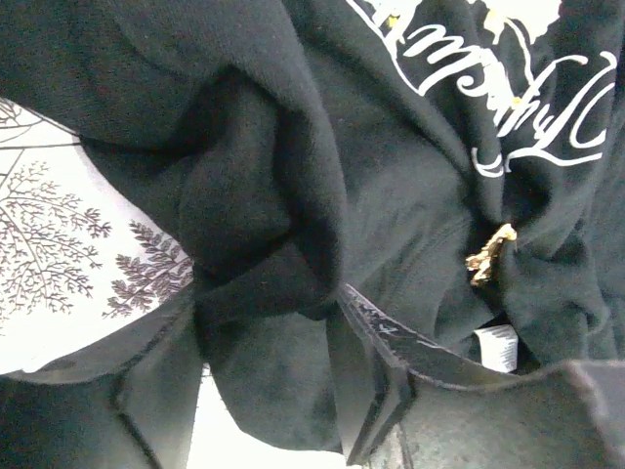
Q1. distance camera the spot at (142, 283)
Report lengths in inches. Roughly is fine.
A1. The spot at (142, 283) sits about 5 in away.

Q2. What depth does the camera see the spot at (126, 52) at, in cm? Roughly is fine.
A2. 10 cm, roughly.

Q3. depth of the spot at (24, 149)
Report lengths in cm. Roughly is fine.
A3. Roughly 11 cm from the viewpoint.

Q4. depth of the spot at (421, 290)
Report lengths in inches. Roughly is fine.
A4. It's about 8 in away.

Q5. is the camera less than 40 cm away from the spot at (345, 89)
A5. yes

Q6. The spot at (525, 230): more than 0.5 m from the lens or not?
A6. no

